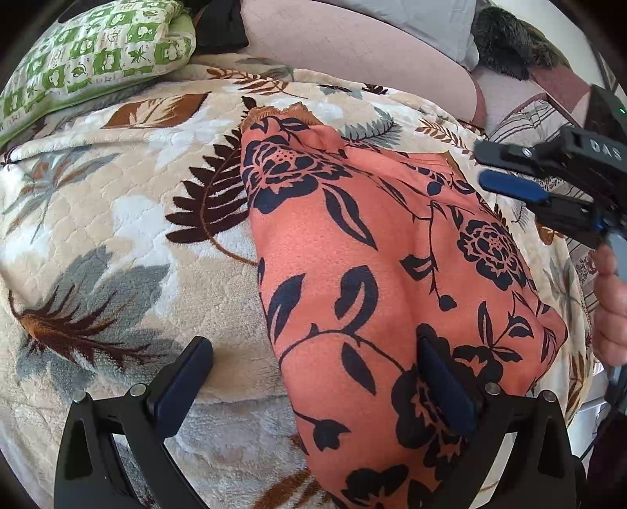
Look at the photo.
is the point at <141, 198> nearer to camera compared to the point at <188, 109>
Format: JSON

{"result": true}

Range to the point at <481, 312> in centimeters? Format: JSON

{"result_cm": 11.2}

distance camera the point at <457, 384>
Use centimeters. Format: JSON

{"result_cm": 6.7}

